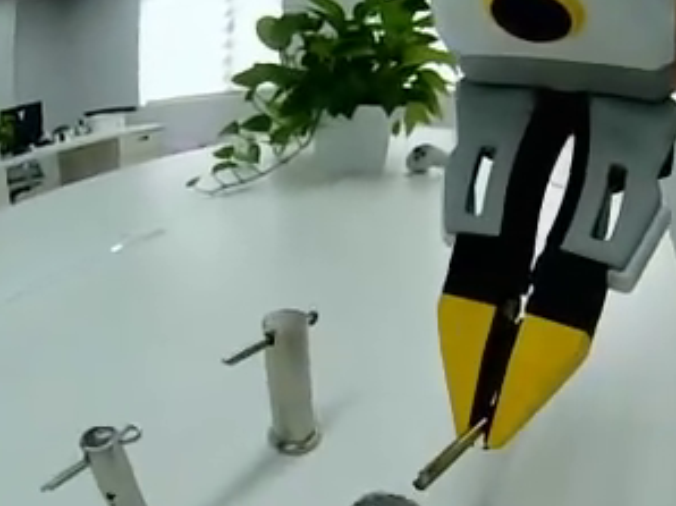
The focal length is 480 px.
spatial distance the point at (604, 293) to the point at (119, 255) (inches):
19
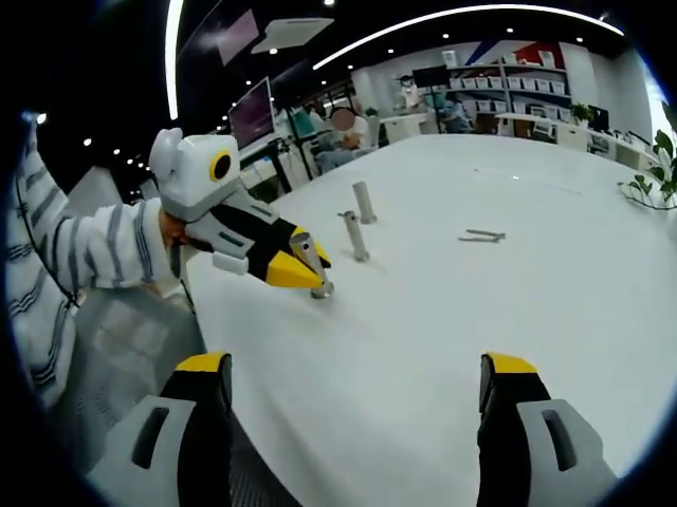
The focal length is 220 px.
spatial distance the point at (199, 137) to the point at (223, 139) (inches):
1
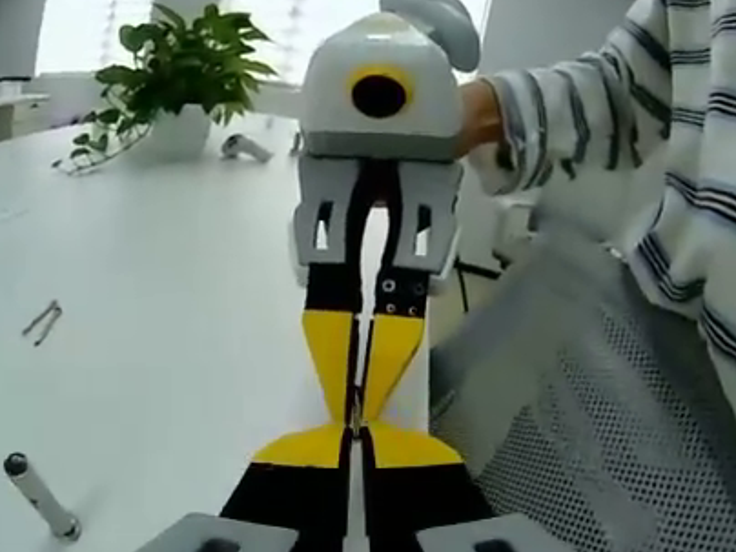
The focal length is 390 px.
spatial distance the point at (199, 276) to the point at (398, 121) (inches):
11
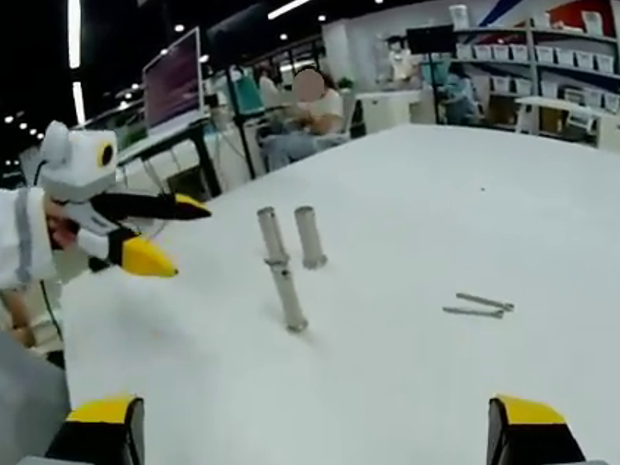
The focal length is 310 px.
spatial distance the point at (290, 147) to the point at (563, 200) (inches):
76
